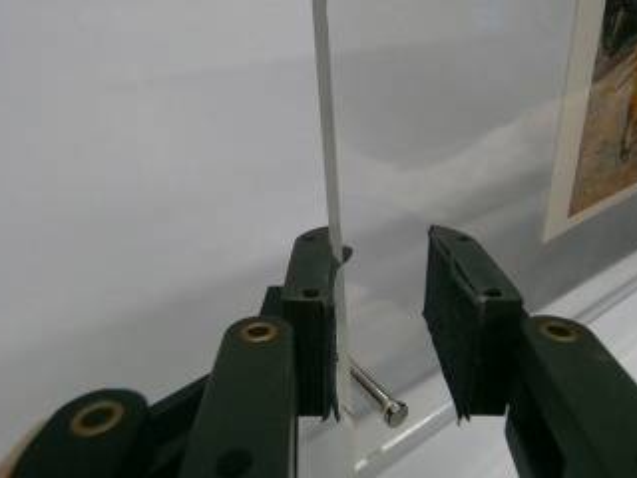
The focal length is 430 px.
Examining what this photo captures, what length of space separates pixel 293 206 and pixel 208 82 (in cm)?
9.1

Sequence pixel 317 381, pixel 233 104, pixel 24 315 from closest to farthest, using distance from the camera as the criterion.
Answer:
pixel 317 381, pixel 24 315, pixel 233 104

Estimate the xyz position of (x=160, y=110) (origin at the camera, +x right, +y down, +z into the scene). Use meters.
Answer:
(-0.083, -0.068, 0.230)

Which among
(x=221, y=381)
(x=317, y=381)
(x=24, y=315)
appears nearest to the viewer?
(x=221, y=381)

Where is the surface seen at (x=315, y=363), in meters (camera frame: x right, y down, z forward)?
(0.000, 0.024, 0.083)

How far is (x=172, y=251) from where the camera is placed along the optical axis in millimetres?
204

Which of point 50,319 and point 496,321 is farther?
point 50,319

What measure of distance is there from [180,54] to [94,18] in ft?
0.185

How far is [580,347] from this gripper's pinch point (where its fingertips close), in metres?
0.054

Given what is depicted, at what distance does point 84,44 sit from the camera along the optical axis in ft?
0.810

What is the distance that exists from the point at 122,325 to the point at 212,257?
4.8cm

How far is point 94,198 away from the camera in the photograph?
0.199 meters

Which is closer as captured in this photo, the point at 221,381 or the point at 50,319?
the point at 221,381

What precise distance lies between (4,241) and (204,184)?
86 mm

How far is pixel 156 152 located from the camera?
0.711 feet

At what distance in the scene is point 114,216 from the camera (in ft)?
0.655

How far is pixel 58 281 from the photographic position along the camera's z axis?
0.187 meters

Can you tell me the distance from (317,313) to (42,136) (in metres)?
0.190

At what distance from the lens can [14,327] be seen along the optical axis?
178mm

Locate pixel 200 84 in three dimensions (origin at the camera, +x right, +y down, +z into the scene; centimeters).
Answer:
(-6.7, -8.8, 24.8)

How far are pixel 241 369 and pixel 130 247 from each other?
0.152 meters

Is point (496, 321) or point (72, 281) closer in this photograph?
point (496, 321)

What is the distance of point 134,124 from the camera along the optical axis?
0.221 m

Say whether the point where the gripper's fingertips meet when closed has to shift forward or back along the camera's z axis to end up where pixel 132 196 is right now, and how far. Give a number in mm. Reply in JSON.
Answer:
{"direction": "forward", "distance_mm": 91}

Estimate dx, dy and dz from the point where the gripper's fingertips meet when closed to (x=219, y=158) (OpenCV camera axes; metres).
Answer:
(-0.065, -0.049, 0.112)

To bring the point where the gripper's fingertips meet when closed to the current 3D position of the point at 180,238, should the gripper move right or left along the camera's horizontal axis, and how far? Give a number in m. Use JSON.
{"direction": "left", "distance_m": 0.079}

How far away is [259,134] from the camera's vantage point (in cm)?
23.9
